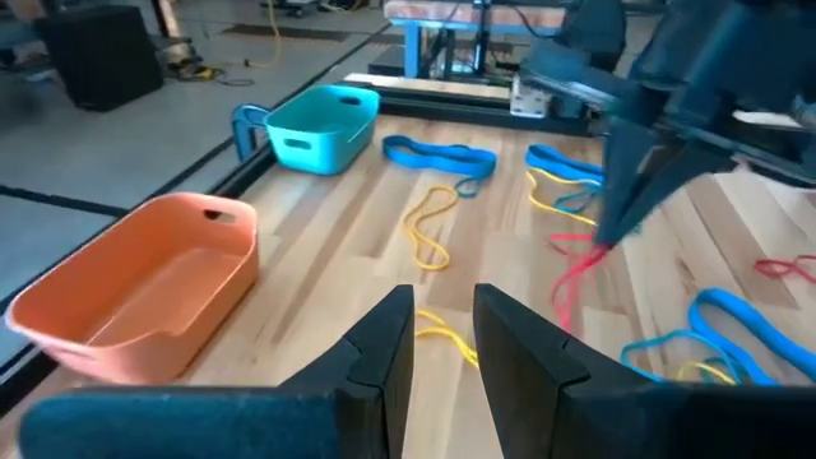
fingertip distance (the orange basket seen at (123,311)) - 12.5 inches.
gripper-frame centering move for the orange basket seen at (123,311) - 9.3 inches to the left and 4.4 inches down.
